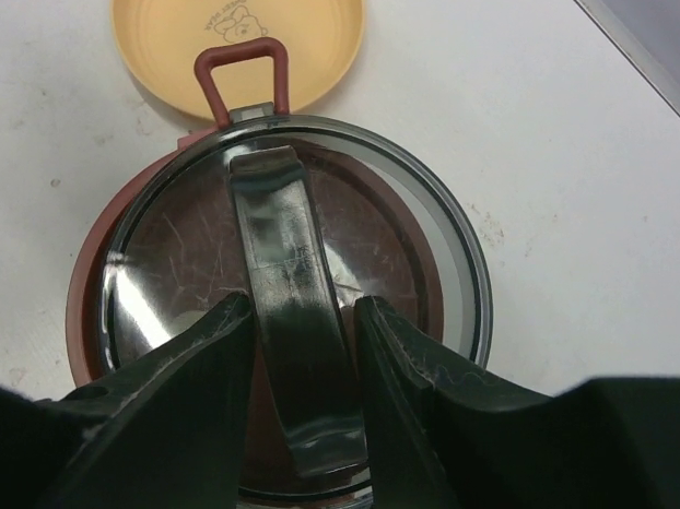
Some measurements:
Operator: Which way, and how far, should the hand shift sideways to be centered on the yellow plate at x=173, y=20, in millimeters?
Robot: Approximately 112 mm to the left.
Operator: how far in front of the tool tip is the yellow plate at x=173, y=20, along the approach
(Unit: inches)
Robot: Roughly 12 in.
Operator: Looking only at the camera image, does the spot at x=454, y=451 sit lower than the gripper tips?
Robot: Yes.
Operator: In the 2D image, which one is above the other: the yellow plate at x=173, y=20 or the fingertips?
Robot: The yellow plate at x=173, y=20 appears above the fingertips in the 2D image.
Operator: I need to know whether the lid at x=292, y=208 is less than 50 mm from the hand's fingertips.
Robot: yes
